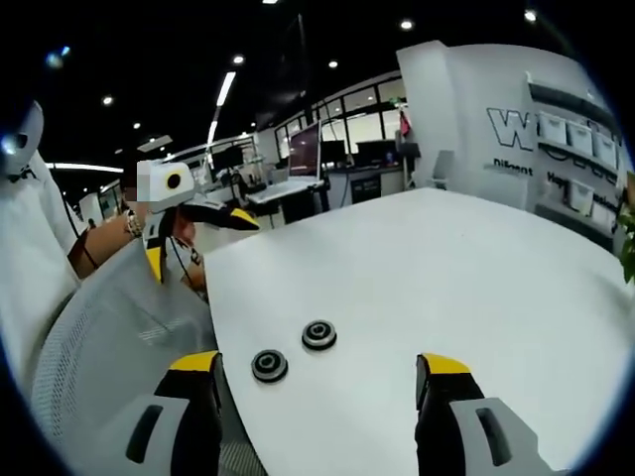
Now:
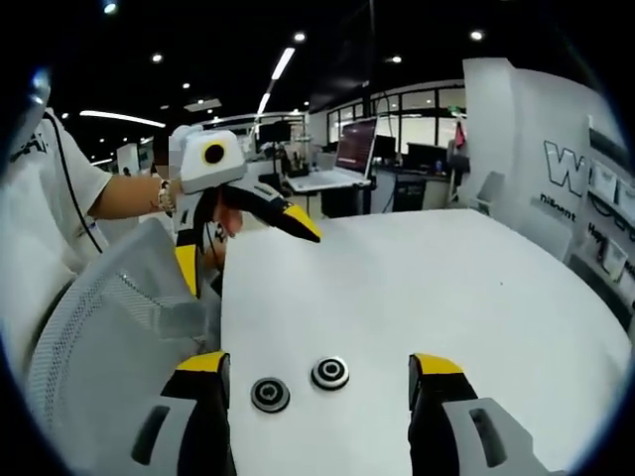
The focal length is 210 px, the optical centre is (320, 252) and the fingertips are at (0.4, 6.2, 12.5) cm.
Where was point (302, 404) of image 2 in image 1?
[298, 369]
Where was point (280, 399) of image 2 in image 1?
[278, 366]
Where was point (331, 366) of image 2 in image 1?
[318, 327]
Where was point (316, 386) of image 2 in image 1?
[307, 348]
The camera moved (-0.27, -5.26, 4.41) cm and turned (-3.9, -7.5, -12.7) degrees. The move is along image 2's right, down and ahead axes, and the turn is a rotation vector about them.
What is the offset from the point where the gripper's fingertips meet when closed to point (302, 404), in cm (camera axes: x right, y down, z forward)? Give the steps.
Match in image 1: (298, 369)
Lens distortion: too large to triangulate
Depth by eye ≈ 18.9 cm
Right of the camera ≈ -2.0 cm
Down from the camera ≈ 16.9 cm
From the fingertips = (right, down, depth) - fingertips = (-2.0, 16.9, 18.9) - (0.4, 6.2, 12.5) = (-2.4, 10.7, 6.4) cm
Is that point where the fingertips would close? no
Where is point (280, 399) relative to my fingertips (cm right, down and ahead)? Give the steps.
Match in image 1: (278, 366)
Lens distortion: too large to triangulate
Depth by eye ≈ 18.0 cm
Right of the camera ≈ -4.2 cm
Down from the camera ≈ 15.4 cm
From the fingertips = (right, down, depth) - fingertips = (-4.2, 15.4, 18.0) - (0.4, 6.2, 12.5) = (-4.6, 9.2, 5.5) cm
Is that point where the fingertips would close? no
